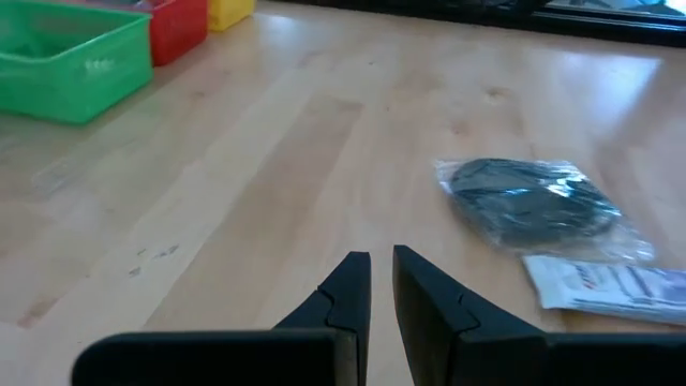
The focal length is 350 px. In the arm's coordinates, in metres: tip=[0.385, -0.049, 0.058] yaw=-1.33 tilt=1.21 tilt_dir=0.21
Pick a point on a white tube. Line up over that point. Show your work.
White tube: at (611, 288)
Going straight down, the gripper lands at: (357, 355)
Error right in the image ≈ 0.118 m
Error up in the image ≈ 0.025 m
Image right, in the arm's axes = (cos(yaw), sin(yaw)) = (cos(-1.33), sin(-1.33)) = (0.238, -0.971)
Image up, in the arm's axes = (-sin(yaw), cos(yaw)) = (0.971, 0.238)
Move = error right × image right + error up × image up = 0.118 × (0.238, -0.971) + 0.025 × (0.971, 0.238) = (0.052, -0.109) m
New position = tip + move = (0.385, -0.049) + (0.052, -0.109) = (0.437, -0.158) m
Length of the move = √(0.052² + (-0.109)²) = 0.121 m
Lined up before moving (within 0.02 m)? 0.121 ≥ 0.02, so no
